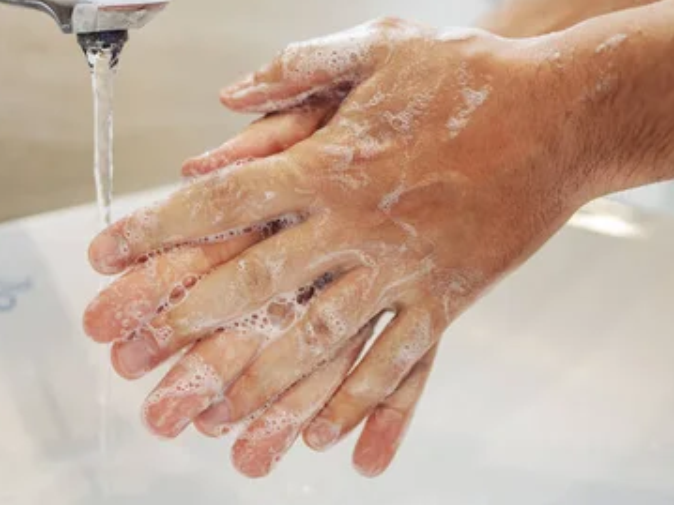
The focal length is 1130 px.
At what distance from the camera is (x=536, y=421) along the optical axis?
2.30 ft

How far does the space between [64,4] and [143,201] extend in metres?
0.25

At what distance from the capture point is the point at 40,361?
2.10ft

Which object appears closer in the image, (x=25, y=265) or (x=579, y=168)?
(x=579, y=168)

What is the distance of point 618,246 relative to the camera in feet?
2.42

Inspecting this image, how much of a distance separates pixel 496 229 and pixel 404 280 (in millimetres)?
49

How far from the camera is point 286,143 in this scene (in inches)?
22.9

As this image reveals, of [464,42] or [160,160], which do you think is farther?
[160,160]

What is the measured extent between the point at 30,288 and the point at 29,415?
0.07m

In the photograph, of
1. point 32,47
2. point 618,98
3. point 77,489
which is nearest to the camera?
point 618,98

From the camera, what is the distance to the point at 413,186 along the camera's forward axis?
521 millimetres

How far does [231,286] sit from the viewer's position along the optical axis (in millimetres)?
517

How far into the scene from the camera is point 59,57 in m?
0.78

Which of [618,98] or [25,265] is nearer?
[618,98]

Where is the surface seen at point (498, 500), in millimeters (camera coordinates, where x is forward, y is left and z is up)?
(661, -93, -143)

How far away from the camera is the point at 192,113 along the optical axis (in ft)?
2.89

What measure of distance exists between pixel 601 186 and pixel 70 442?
1.06 feet

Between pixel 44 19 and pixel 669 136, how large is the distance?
44 cm

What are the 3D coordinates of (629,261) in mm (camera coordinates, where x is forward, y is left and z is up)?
(731, -187, -6)

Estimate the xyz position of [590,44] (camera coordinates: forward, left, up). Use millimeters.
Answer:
(524, -117, 97)

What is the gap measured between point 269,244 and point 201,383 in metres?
0.07

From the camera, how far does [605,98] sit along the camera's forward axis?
0.52 m

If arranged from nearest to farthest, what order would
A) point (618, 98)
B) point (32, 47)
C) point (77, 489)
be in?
point (618, 98)
point (77, 489)
point (32, 47)
